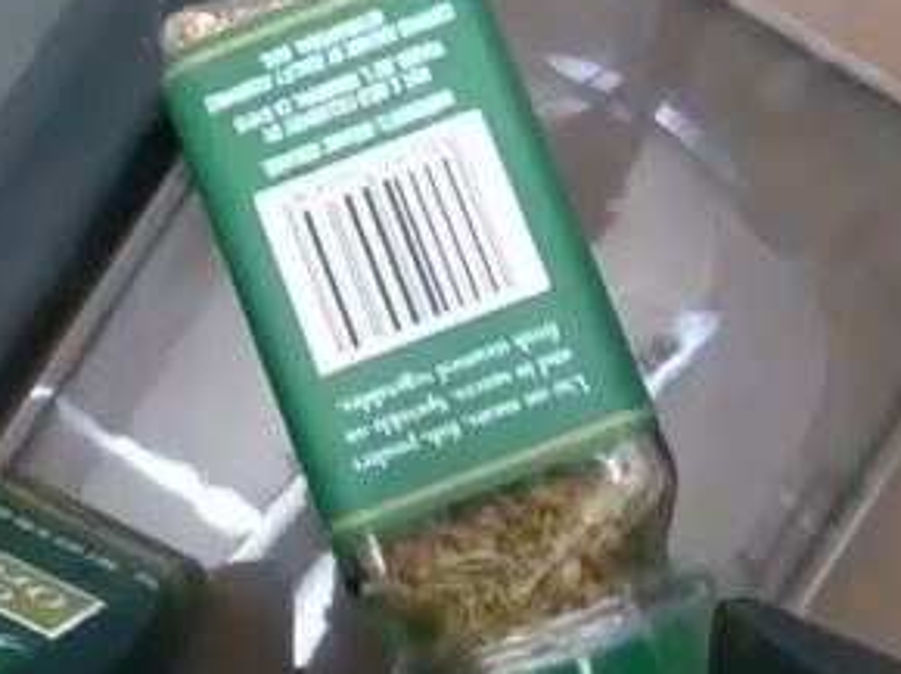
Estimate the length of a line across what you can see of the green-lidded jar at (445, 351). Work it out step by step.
Real span ~ 4.0 cm
Endpoints: (283, 414), (608, 289)
Apparent span = sqrt((608 - 283)**2 + (414 - 289)**2) = 348 px
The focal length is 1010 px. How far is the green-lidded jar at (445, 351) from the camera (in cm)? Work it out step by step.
Depth = focal length * real span / apparent span = 1010 * 4.0 / 348 = 11.6 cm
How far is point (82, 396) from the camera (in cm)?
16.7
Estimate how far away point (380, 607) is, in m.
0.119
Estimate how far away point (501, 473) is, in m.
0.116
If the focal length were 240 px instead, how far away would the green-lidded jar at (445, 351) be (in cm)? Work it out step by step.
Depth = focal length * real span / apparent span = 240 * 4.0 / 348 = 2.8 cm
